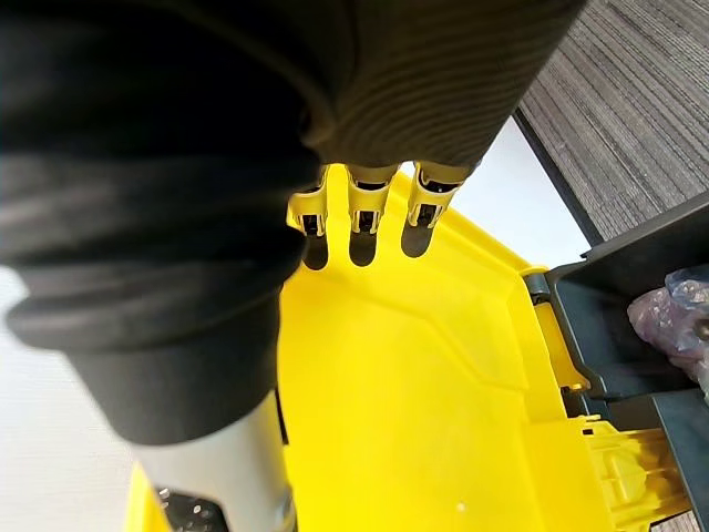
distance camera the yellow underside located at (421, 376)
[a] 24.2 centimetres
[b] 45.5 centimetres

a

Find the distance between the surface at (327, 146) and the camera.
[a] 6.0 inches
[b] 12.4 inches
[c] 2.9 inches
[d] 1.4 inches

c

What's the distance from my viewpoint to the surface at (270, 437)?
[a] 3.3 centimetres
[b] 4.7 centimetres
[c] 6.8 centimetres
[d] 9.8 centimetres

c

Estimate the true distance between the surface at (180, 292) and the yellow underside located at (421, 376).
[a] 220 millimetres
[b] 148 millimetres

a

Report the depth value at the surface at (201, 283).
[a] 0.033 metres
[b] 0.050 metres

b

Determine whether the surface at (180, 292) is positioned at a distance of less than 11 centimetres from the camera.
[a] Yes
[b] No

a

